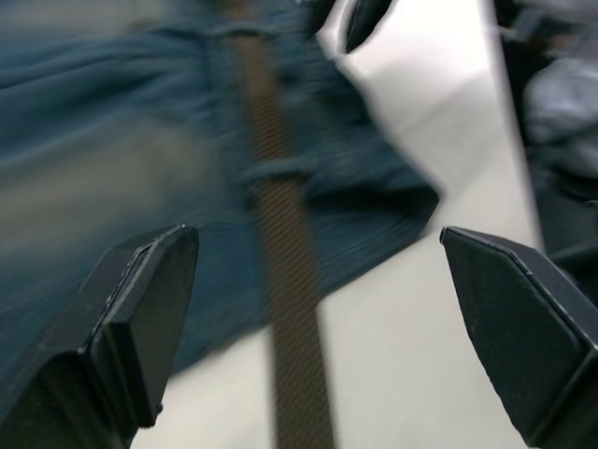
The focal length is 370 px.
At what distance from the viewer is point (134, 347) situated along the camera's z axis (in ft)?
0.198

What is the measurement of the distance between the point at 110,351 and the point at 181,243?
0.032m

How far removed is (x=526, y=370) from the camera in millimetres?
68

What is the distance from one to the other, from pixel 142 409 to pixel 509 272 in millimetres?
74

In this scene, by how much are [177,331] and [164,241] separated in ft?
0.069

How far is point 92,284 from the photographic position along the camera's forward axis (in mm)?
64

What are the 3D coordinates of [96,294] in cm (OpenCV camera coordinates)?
(-3.4, 1.2, 6.2)

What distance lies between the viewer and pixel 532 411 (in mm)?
66

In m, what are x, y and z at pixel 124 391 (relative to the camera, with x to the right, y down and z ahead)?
(-0.030, 0.029, 0.063)

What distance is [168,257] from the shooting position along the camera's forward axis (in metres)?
0.075

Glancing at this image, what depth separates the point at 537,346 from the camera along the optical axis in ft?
0.212

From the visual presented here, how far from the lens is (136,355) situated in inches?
2.41

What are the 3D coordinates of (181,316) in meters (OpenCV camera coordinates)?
(-0.027, 0.022, 0.086)

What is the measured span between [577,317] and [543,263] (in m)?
0.014

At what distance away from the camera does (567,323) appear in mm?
59

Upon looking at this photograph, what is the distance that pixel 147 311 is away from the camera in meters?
0.065
